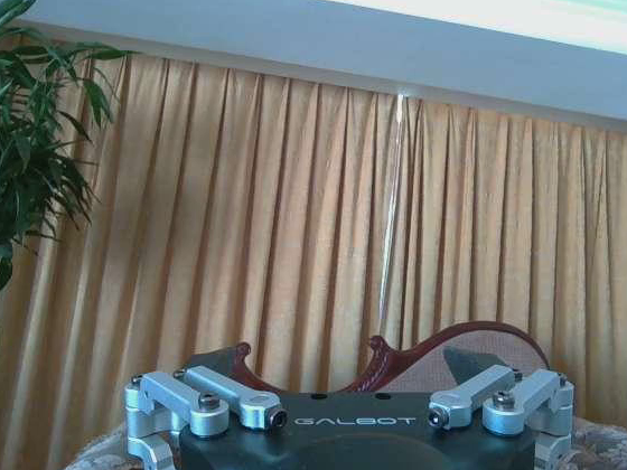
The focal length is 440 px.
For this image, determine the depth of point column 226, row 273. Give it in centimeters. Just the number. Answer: 232.3
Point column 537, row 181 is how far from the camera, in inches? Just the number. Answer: 105.2
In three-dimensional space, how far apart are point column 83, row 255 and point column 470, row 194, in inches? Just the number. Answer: 84.9
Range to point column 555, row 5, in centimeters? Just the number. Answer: 185.0
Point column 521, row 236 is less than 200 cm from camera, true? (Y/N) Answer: N
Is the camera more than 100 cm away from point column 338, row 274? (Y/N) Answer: Y
